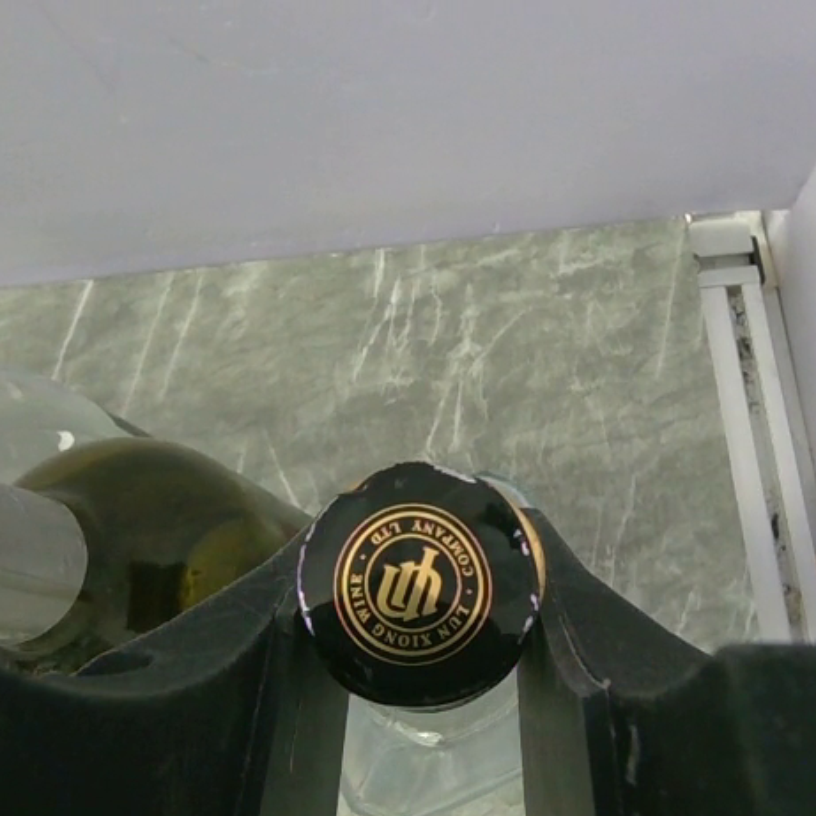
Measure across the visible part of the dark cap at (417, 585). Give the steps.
Actual size ≈ 3.1 cm
Endpoints: (383, 704), (451, 471)
Size in pixels = √((451 − 383)² + (704 − 471)²) = 243 px
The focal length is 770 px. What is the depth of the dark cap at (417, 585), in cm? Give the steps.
Distance = focal length × actual size ÷ size in pixels = 770 × 3.1 ÷ 243 = 9.8 cm
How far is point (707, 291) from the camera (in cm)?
41.0
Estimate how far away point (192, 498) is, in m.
0.182
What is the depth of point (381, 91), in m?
0.308
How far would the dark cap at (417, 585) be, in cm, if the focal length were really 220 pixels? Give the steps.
Distance = focal length × actual size ÷ size in pixels = 220 × 3.1 ÷ 243 = 2.8 cm
